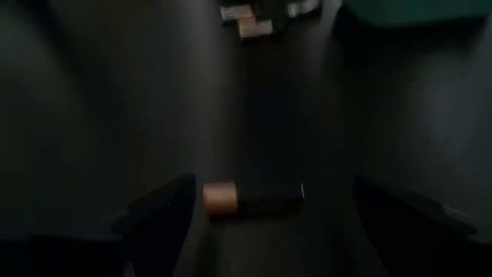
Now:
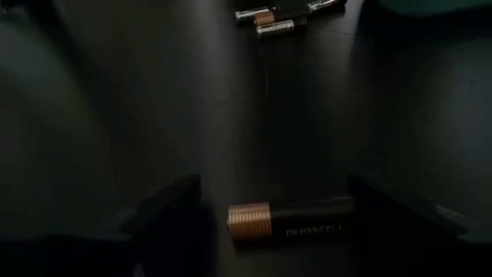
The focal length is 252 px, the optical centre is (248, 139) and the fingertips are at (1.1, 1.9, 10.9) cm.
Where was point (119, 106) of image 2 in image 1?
[114, 105]
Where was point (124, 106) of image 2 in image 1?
[119, 105]
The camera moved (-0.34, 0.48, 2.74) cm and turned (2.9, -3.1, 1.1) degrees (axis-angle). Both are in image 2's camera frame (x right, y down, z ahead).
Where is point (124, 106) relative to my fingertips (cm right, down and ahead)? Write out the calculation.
Same point in image 1: (119, 105)
Lens distortion: small, but the point shifts too little to triangulate reliably
Depth by eye ≈ 16.9 cm
Right of the camera = (x − centre x) × depth / focal length = (124 − 248) × 16.9 / 252 = -8.3 cm
Down from the camera = (y − centre y) × depth / focal length = (106 − 139) × 16.9 / 252 = -2.2 cm
From the fingertips = (right, down, depth) − fingertips = (-8.3, -2.2, 16.9) − (1.1, 1.9, 10.9) = (-9.4, -4.1, 6.0) cm
Is that point where the fingertips would close? no
